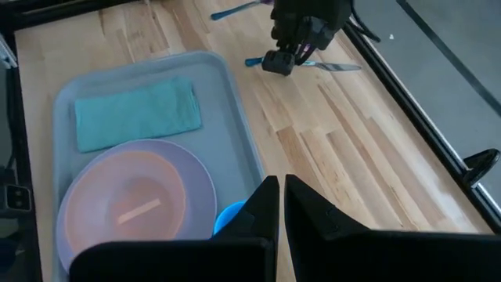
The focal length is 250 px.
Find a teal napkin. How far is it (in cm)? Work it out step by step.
Position in the image: (150, 112)
Edge pixels: (76, 128), (196, 101)
Size in the image = √((196 - 76)² + (128 - 101)²) = 123 px
True size ≈ 23.9 cm
Distance from the camera = focal length × true size / size in the image = 250 × 23.9 / 123 = 48.6 cm
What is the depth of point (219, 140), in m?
0.49
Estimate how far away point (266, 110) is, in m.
0.53
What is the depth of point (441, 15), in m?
1.87
